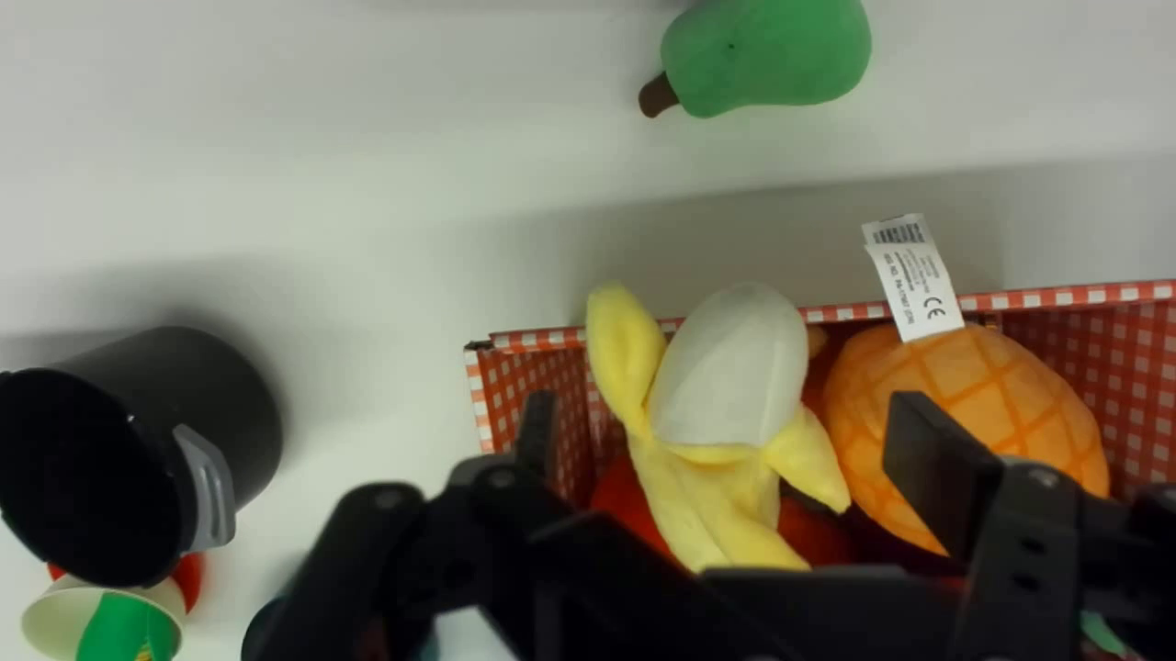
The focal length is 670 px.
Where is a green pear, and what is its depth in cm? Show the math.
Position in the image: (772, 55)
Edges: (660, 59), (869, 59)
Apparent size = 869 - 660 = 209 px
True size ≈ 8.7 cm
Depth = focal length * true size / apparent size = 670 * 8.7 / 209 = 27.9 cm
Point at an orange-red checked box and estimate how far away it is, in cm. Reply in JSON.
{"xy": [1084, 296], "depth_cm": 23.6}
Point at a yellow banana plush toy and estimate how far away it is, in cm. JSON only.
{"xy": [703, 491], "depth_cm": 22.0}
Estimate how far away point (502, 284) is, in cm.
36.1
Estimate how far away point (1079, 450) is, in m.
0.224
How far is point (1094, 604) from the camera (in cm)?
11.3
